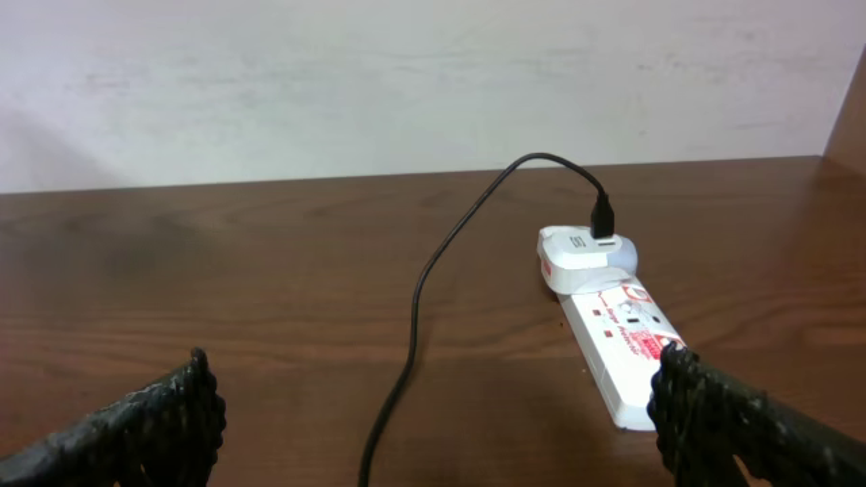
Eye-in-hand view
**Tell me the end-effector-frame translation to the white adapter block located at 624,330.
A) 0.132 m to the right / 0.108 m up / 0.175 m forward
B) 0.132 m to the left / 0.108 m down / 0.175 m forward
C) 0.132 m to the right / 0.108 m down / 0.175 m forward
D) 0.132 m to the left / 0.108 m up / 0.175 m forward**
C) 0.132 m to the right / 0.108 m down / 0.175 m forward

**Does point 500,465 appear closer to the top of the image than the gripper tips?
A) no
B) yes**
A) no

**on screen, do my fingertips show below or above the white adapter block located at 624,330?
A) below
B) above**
A) below

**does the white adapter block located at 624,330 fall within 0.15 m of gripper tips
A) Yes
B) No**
B) No

